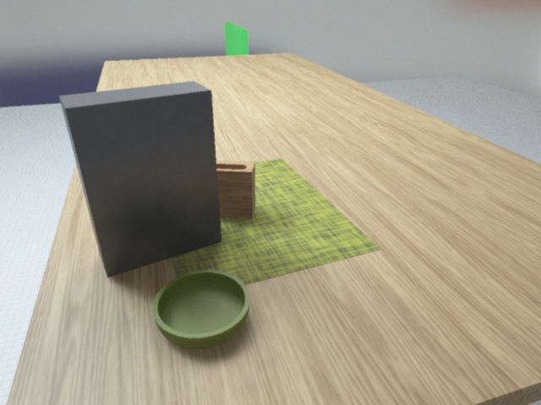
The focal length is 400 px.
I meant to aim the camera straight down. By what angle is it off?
61 degrees.
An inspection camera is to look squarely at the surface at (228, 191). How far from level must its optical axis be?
0 degrees.
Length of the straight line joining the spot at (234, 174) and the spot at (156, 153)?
14.6 cm.
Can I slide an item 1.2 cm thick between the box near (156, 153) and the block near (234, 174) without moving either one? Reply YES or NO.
YES.
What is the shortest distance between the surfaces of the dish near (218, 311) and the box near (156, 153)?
6.4 cm.
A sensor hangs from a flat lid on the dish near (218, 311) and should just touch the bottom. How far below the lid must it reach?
1.7 cm.
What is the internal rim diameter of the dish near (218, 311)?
9.1 cm.
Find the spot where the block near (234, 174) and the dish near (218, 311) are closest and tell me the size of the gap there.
15.1 cm.
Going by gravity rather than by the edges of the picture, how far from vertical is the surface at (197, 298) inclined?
90 degrees.
